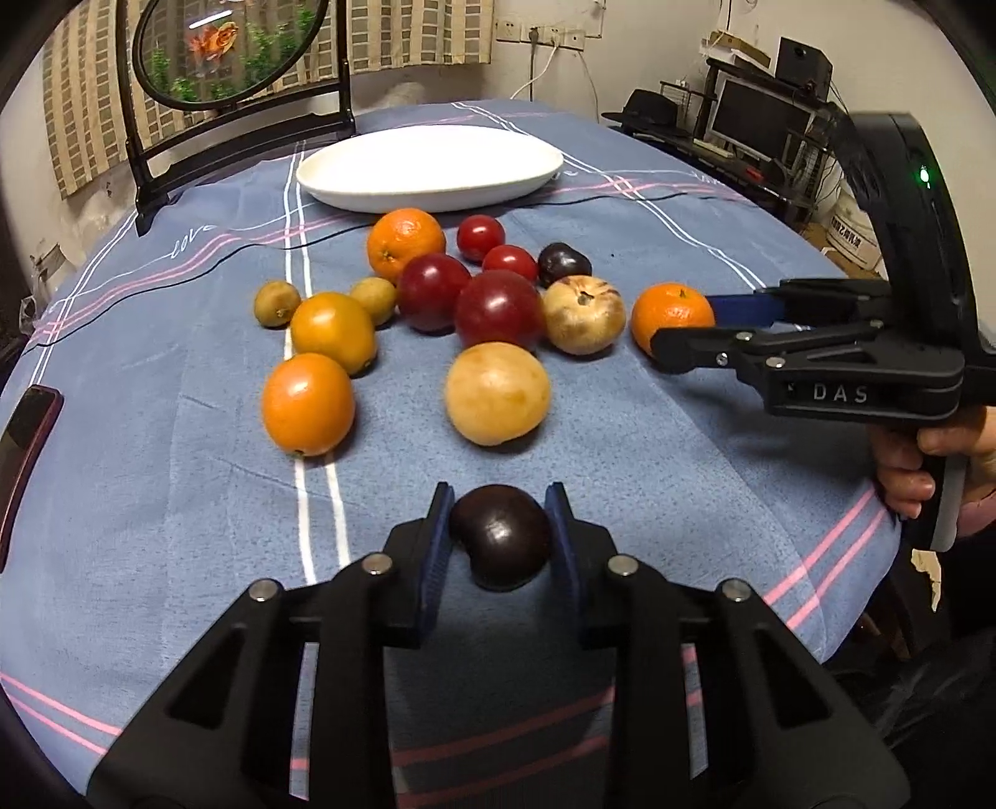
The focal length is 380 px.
<question>Which direction should the monitor at 755,119 be pushed, toward the camera or away from the camera, so it ends up the same distance from the lens as the tan fruit at 496,394? Return JSON.</question>
<answer>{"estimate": "toward the camera"}</answer>
<question>If the photo were cut vertically halfway between the monitor at 755,119 and the tan fruit at 496,394, would the tan fruit at 496,394 be on the left or right piece? Return JSON.</question>
<answer>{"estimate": "left"}</answer>
<question>If the frame were rotated by one half-turn, where would the tan fruit at 496,394 sit relative to the monitor at 755,119, right or left? Return JSON.</question>
<answer>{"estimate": "right"}</answer>
